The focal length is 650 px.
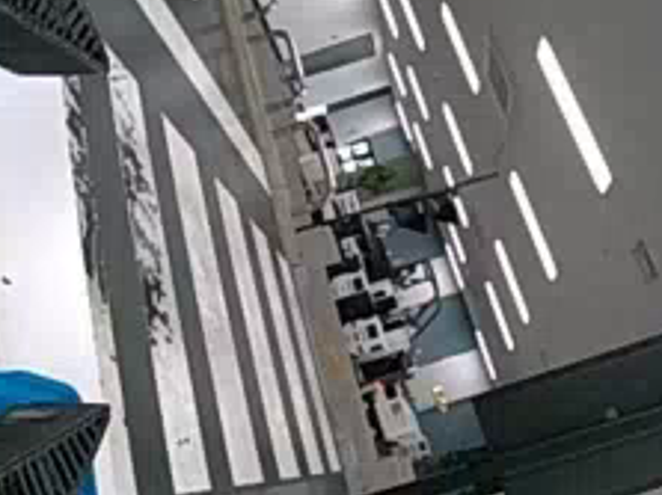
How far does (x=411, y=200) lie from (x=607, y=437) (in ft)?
19.12

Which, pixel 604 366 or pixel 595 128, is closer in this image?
pixel 604 366

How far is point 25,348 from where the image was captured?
553 mm

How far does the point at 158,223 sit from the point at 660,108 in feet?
9.06

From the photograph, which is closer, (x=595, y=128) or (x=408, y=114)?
(x=595, y=128)

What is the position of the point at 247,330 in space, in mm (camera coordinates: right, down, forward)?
(-571, 569, 4457)

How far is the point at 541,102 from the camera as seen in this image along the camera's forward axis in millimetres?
5394

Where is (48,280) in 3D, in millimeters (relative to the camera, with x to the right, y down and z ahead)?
(-271, 31, 621)

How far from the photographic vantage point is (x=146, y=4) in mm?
4439

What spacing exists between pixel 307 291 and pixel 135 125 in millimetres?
4428

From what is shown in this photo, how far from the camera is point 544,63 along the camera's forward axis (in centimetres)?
484.6

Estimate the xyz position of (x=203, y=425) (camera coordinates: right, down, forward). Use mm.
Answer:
(-607, 846, 3087)

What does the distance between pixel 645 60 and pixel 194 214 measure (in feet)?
9.01

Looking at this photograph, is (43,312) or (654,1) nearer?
(43,312)

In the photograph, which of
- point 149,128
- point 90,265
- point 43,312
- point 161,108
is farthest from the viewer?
point 161,108

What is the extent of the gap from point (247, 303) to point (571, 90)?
2.82 meters

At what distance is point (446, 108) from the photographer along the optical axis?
7.03m

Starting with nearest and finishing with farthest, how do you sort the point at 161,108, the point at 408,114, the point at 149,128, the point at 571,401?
the point at 571,401 → the point at 149,128 → the point at 161,108 → the point at 408,114

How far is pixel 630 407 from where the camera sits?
1.56 meters

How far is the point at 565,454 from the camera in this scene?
1.53m

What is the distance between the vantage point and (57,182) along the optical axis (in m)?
0.70

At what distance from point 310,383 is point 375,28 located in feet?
13.30

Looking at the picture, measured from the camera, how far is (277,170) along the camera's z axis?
7.35m
